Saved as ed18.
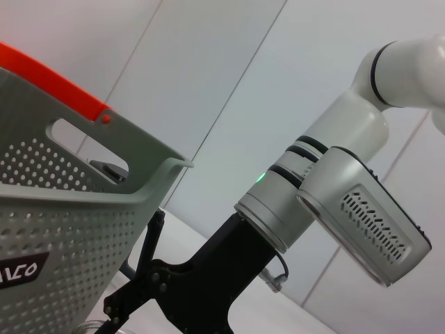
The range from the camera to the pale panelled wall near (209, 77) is 103 centimetres.
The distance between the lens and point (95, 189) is 44 centimetres.
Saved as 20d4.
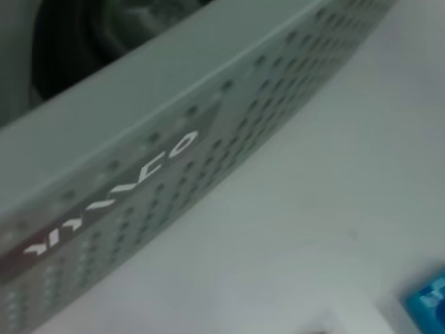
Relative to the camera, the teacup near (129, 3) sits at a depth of 24 centimetres.
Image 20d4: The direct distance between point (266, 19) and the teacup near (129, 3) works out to 13 centimetres.
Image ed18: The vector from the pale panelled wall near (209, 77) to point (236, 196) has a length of 30 centimetres.
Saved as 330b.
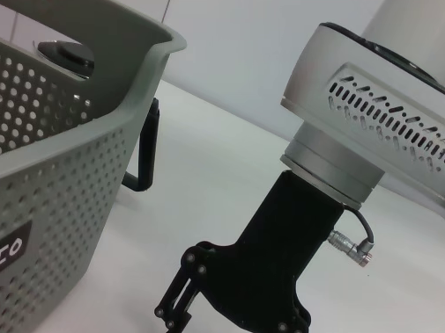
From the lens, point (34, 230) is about 26 centimetres away.
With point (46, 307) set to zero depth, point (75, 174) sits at -6 centimetres.
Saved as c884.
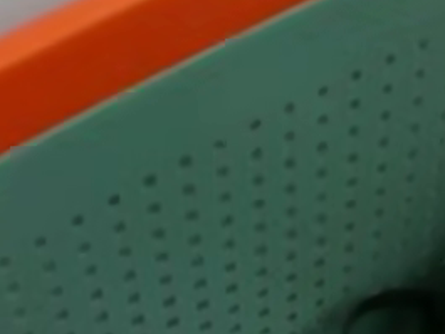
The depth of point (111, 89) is 21 centimetres.
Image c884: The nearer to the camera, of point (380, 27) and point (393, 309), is point (380, 27).
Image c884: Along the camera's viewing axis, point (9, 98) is 20 centimetres out.
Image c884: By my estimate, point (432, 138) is 30 centimetres from the camera.
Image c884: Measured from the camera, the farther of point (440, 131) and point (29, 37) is point (440, 131).
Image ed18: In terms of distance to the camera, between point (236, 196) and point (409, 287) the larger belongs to point (236, 196).
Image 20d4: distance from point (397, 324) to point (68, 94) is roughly 20 centimetres
